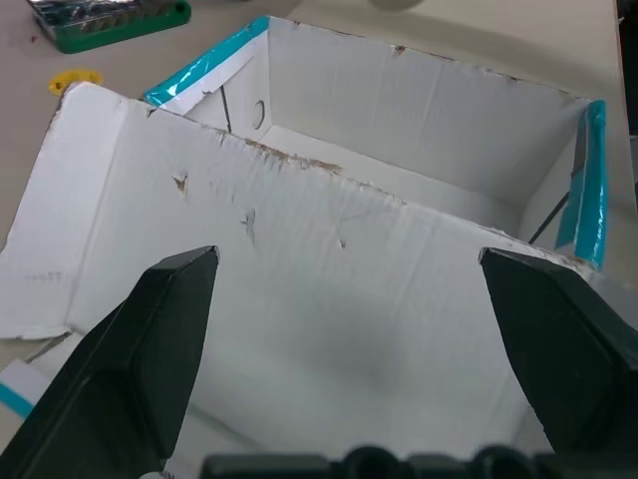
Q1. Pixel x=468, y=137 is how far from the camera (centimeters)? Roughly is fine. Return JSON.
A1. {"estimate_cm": 27}

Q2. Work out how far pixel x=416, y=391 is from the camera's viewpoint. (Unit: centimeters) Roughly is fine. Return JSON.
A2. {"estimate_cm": 14}

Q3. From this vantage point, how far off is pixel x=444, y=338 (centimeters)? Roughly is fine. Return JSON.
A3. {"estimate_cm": 14}

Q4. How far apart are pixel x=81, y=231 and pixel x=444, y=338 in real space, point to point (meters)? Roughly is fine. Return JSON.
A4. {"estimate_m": 0.17}

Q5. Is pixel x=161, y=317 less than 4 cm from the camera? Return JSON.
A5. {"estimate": false}

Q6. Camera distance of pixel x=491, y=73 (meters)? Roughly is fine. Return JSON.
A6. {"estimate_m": 0.24}

